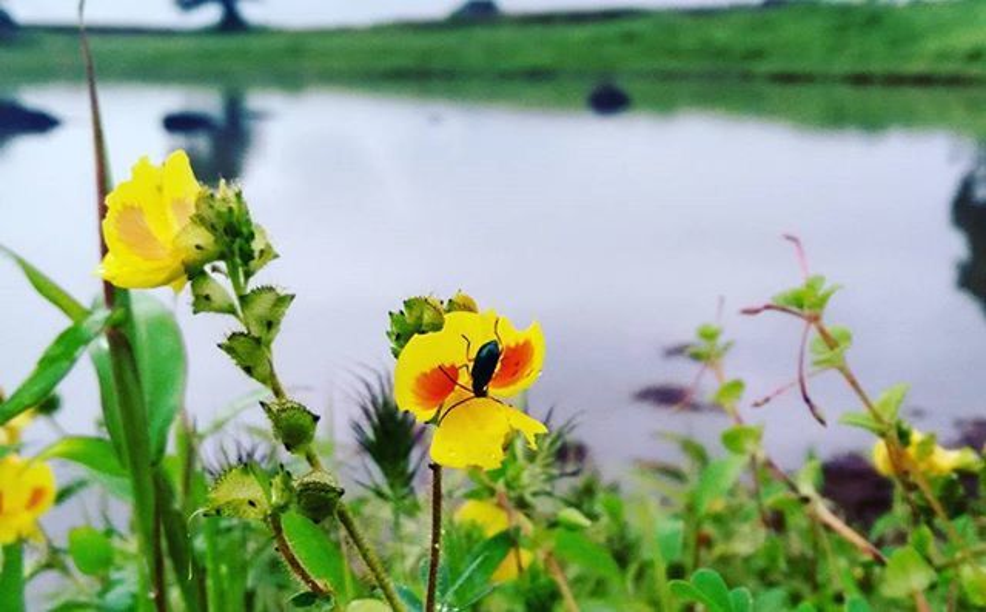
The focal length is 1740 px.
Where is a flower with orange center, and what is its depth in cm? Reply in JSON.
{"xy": [470, 386], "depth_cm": 23.4}
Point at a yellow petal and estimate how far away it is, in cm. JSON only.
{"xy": [435, 366], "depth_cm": 22.9}
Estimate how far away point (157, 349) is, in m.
0.329
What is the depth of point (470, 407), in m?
0.233
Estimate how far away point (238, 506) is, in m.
0.224
